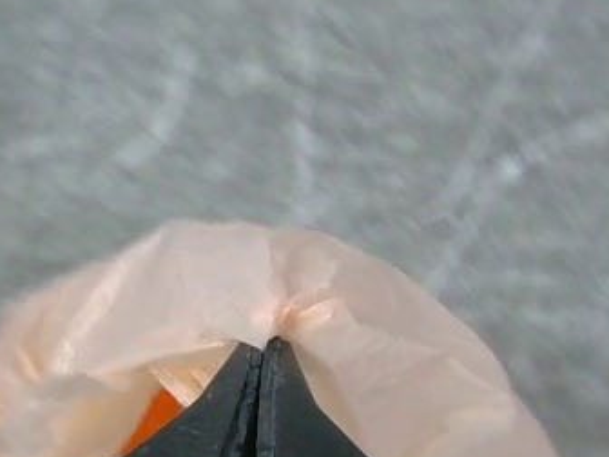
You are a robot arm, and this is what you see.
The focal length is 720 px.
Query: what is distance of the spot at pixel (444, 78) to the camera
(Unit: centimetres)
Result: 53.7cm
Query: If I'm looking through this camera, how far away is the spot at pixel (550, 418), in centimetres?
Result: 38.6cm
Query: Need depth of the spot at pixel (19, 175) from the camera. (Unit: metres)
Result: 0.567m
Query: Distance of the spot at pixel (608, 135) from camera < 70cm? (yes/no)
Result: Yes
